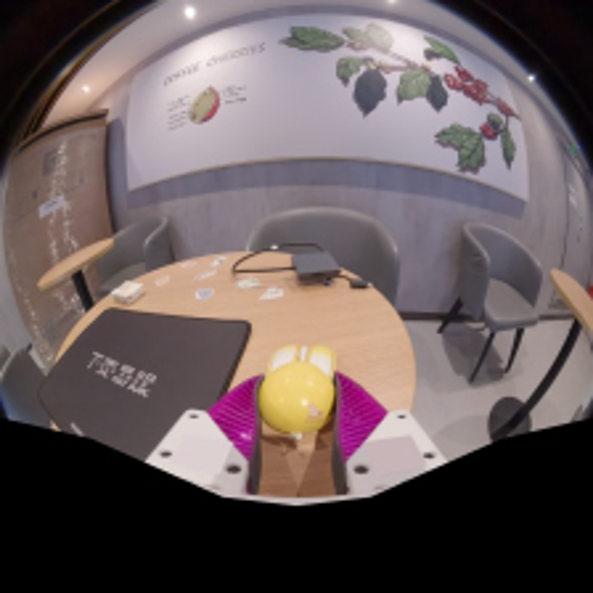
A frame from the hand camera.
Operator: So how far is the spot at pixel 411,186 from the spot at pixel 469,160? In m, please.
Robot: Approx. 0.461 meters
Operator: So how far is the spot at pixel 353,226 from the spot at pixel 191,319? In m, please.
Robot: Approx. 0.931 meters
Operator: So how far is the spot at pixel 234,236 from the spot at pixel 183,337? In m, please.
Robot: Approx. 1.300 meters
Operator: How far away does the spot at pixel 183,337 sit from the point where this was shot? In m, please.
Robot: Approx. 0.260 meters
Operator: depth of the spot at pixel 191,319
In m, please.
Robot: Approx. 0.293 meters
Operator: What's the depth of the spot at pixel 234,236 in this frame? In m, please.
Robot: Approx. 1.454 meters
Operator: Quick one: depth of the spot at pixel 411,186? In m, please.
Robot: Approx. 1.088 meters
